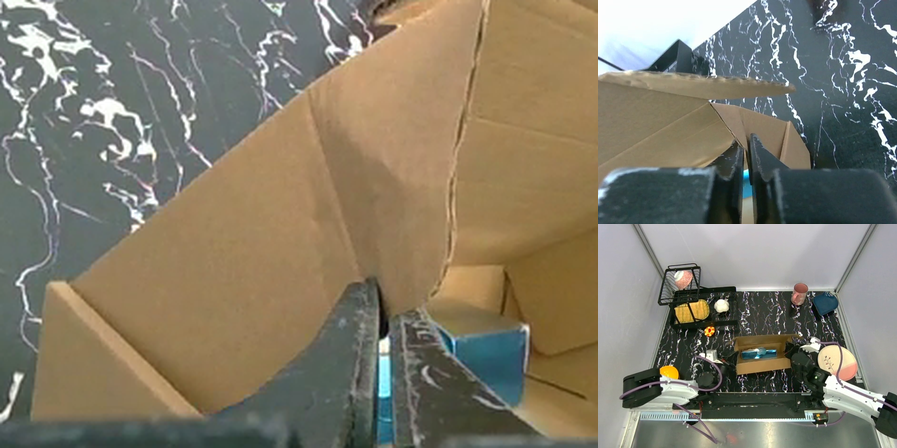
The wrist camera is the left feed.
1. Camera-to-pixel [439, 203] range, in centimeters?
~12.1 centimeters
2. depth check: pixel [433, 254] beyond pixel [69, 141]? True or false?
False
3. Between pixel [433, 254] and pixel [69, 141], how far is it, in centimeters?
~28.1 centimeters
